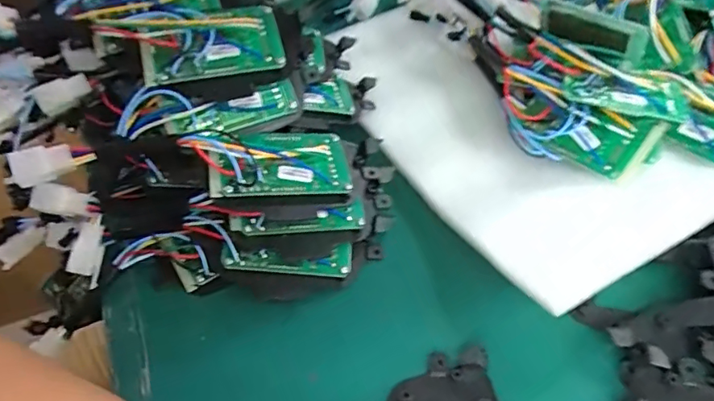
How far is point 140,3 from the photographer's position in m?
0.326

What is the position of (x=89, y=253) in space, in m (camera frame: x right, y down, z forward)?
(-0.162, 0.032, 0.313)

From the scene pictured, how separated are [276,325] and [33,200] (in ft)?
0.532

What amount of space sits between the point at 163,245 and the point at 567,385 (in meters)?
0.247

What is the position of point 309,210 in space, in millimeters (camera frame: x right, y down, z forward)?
(-28, 6, 308)

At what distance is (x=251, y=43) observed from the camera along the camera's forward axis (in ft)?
1.060

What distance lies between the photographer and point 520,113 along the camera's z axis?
0.359 m

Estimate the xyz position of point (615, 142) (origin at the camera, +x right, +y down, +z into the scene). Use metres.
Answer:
(0.164, -0.037, 0.330)

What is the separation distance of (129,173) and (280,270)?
0.374 feet

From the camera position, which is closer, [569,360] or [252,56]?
[569,360]

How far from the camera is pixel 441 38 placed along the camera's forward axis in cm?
42.2

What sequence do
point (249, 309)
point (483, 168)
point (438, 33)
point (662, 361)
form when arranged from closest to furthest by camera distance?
point (662, 361)
point (249, 309)
point (483, 168)
point (438, 33)

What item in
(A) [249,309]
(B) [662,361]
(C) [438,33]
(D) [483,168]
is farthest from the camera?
(C) [438,33]

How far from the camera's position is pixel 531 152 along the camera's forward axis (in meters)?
0.346

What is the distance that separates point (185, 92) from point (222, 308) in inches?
5.19

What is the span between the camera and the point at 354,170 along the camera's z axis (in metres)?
0.326

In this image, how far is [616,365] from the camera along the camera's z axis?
0.275 m

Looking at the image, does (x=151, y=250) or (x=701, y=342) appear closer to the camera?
(x=701, y=342)

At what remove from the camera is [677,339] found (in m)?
0.272

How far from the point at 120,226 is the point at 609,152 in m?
0.316

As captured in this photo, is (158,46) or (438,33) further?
(438,33)

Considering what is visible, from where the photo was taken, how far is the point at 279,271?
1.018ft

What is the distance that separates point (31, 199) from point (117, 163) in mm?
52
